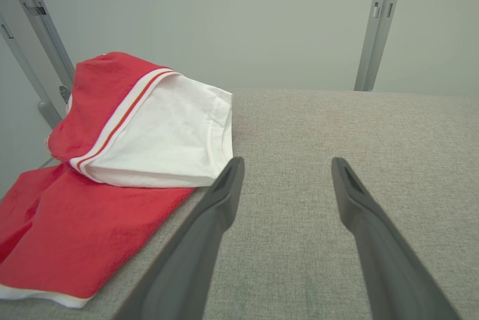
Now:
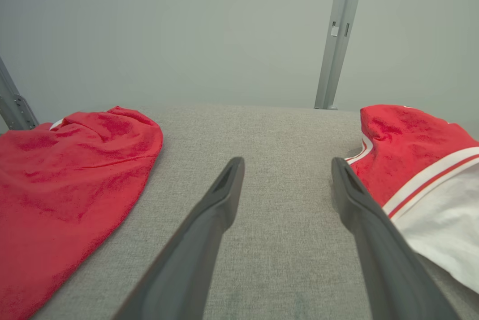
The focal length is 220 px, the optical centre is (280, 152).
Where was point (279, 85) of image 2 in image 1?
[318, 69]
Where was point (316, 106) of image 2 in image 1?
[356, 88]
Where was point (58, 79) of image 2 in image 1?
hidden
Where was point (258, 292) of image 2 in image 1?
[329, 244]
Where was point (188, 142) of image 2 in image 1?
[245, 118]
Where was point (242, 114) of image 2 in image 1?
[289, 94]
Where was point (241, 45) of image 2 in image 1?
[282, 30]
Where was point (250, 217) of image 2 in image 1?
[313, 182]
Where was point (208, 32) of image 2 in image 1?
[250, 19]
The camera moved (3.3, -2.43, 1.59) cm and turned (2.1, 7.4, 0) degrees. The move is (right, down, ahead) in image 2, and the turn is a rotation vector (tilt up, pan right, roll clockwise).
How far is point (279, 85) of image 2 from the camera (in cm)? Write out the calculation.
In image 1: (318, 69)
Lens distortion: small
With the camera's turn undone = (318, 69) rotated by (-2.1, -7.4, 0) degrees = (289, 79)
Shift in x = 289 - 279 = 10 px
Pixels from centre = 289 - 280 = 9 px
Depth = (focal length · move right - pixels from centre · move ahead) / shift = (220 · 3.3 - 9 · 1.59) / 10 = (726 - 14.31) / 10 = 711.69 / 10 = 71.2 cm
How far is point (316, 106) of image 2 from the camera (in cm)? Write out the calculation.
In image 1: (356, 88)
Lens distortion: small
With the camera's turn undone = (356, 88) rotated by (-2.1, -7.4, 0) degrees = (325, 99)
Shift in x = 325 - 316 = 9 px, too small to triangulate
Estimated depth ≈ 76.9 cm
